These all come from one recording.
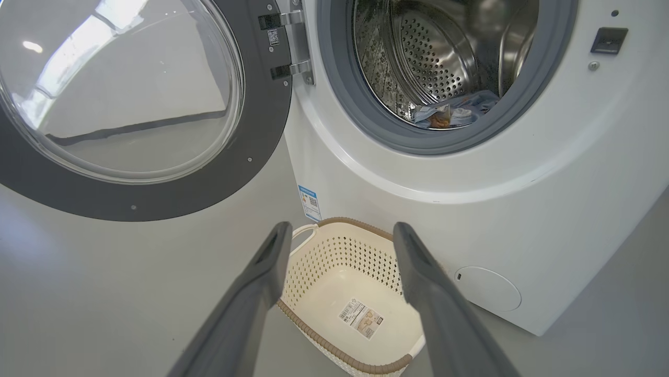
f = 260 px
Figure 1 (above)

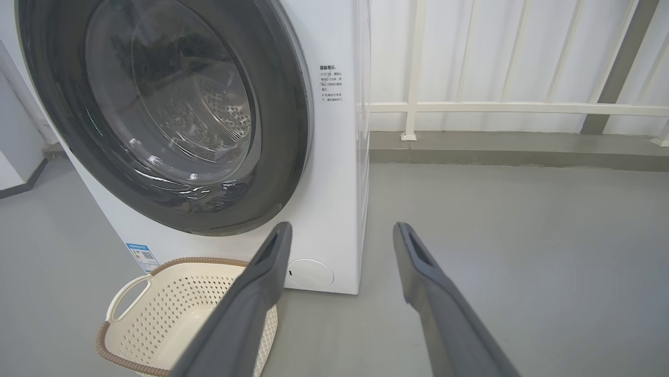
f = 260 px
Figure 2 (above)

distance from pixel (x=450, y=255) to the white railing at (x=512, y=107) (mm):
766
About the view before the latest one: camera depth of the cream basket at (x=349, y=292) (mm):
532
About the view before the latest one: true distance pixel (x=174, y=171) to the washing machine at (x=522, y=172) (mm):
482
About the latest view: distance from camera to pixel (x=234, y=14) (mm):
288
